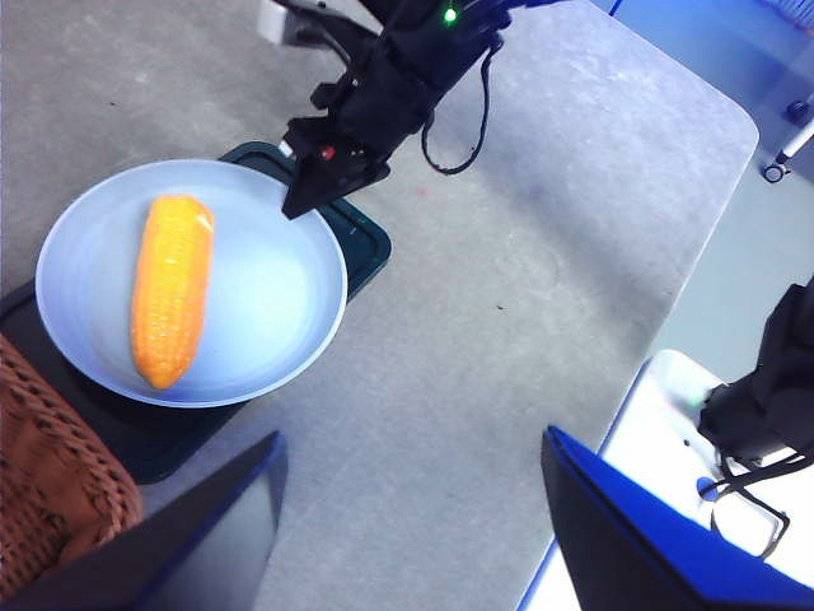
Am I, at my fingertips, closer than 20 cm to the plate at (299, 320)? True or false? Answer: False.
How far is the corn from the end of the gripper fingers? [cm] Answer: ~31.1 cm.
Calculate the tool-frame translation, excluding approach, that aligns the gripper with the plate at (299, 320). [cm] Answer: Left: 9.0 cm and down: 9.3 cm.
